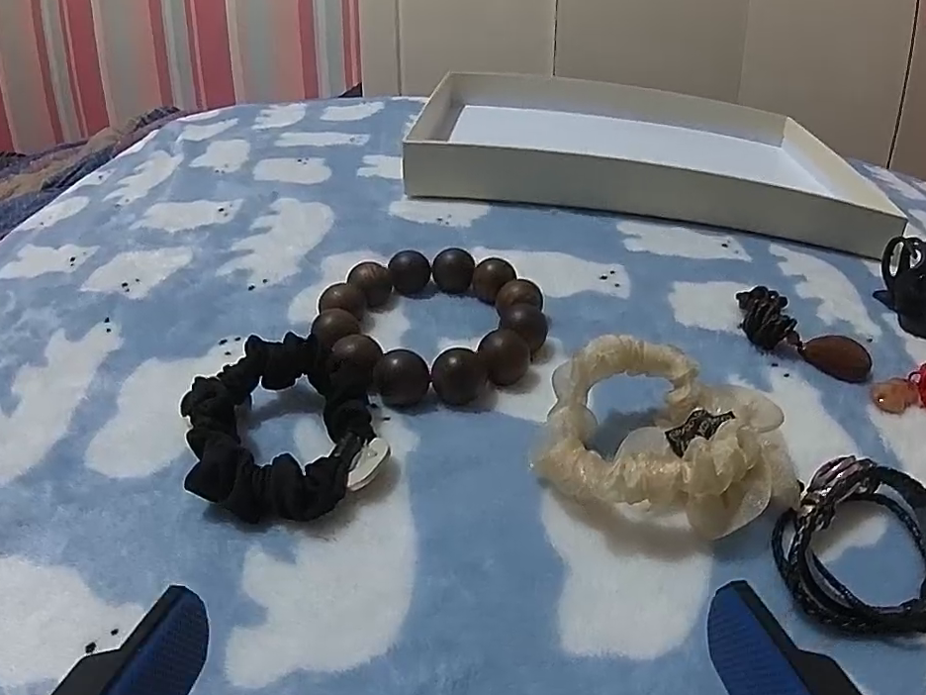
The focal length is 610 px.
Input: Reading the scene right to left like a line of text, which comes first, the cream scrunchie at pixel 726,479 or the black scrunchie at pixel 226,474?
Output: the cream scrunchie
Input: After an up-down flip of the picture, where would the cream scrunchie at pixel 726,479 sit relative to the black scrunchie at pixel 226,474: left or right?
Output: right
Input: With x growing to the right, is centre_x minus the white tray at pixel 753,188's x greater than zero?
Output: no
